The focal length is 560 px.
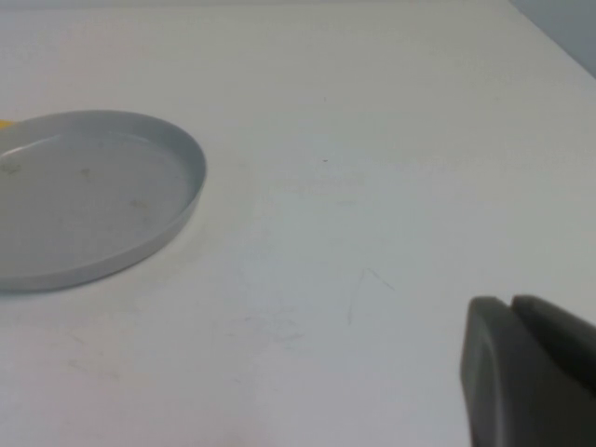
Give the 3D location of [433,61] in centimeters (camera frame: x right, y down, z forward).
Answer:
(14.7, -18.6, 61.0)

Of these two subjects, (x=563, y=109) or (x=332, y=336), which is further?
(x=563, y=109)

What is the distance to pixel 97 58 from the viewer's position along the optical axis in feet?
1.972

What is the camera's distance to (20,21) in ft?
2.261

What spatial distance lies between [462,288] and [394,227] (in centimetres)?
6.6

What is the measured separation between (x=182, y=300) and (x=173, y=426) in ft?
0.264

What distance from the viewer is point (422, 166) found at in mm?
439

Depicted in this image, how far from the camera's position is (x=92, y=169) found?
0.423 m

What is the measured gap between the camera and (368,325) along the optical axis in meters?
0.307

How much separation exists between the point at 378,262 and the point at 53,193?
231mm

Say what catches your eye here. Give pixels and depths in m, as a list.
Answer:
- grey-blue plate (85, 196): 0.397 m

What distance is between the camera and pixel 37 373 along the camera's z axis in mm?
279

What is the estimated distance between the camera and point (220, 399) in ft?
0.882

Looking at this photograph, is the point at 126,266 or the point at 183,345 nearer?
the point at 183,345

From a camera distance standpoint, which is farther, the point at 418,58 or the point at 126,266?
the point at 418,58

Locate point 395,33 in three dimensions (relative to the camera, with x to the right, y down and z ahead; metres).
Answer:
(0.118, -0.241, 0.678)

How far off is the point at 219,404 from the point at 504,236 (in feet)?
0.709

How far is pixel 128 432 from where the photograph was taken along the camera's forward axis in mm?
254
